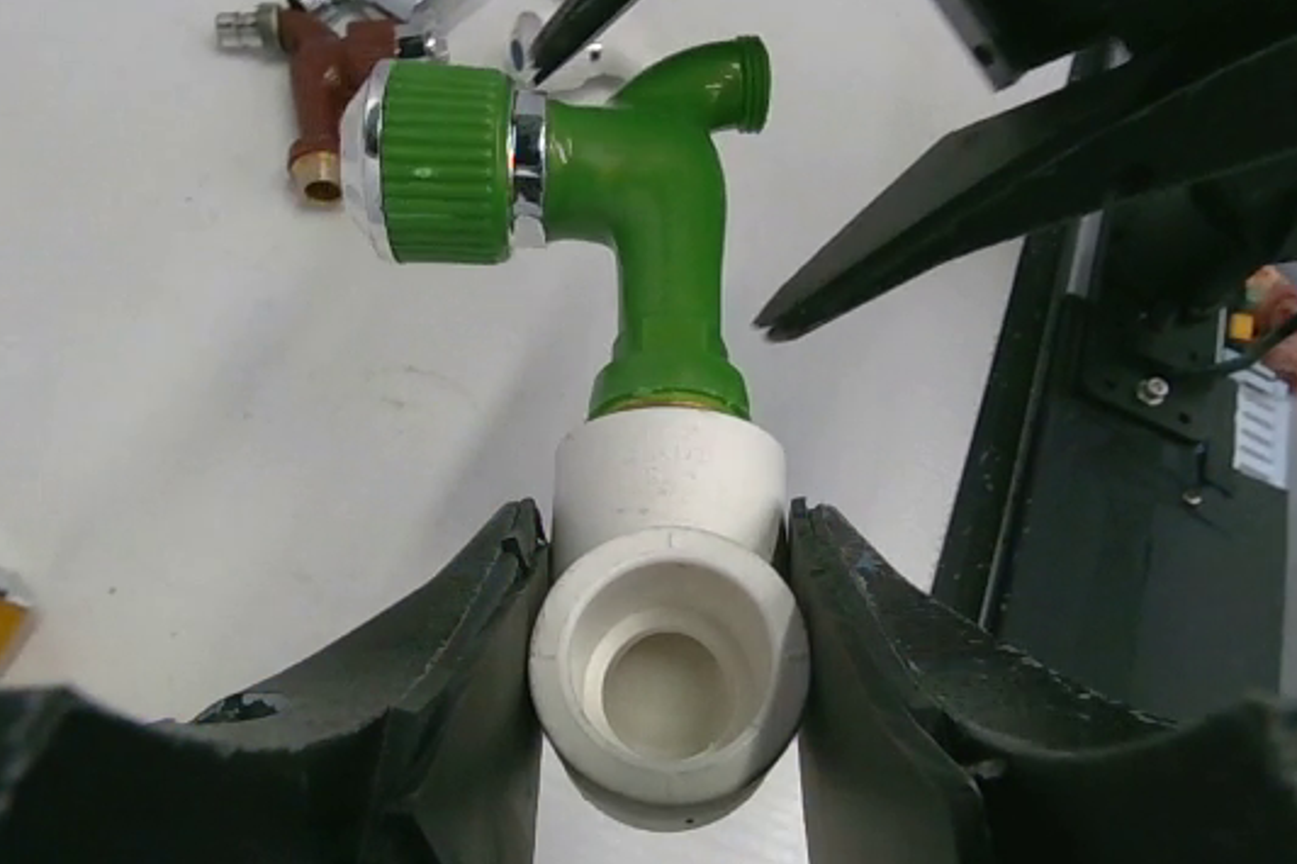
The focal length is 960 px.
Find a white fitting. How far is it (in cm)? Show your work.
Location: (667, 651)
Edges: (670, 410), (670, 828)
Size in the image = 828 − 410 = 418 px
Physical size ≈ 5.7 cm
Depth = focal length × physical size / size in the image = 960 × 5.7 / 418 = 13.1 cm
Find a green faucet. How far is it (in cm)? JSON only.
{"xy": [456, 156], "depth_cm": 16.8}
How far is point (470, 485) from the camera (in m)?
0.377
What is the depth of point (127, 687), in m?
0.318
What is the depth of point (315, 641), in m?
0.338
